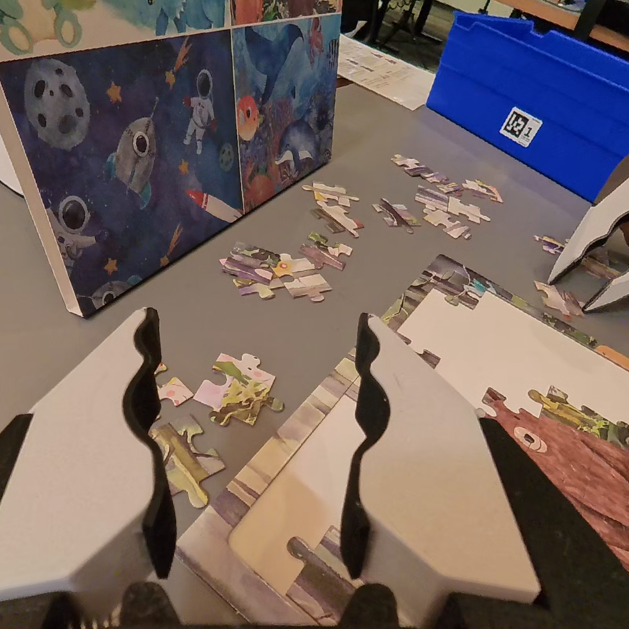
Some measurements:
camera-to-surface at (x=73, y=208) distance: 19.5 cm
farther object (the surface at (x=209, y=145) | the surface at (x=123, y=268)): the surface at (x=209, y=145)
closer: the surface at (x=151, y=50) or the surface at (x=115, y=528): the surface at (x=115, y=528)
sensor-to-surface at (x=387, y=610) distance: 5.6 cm
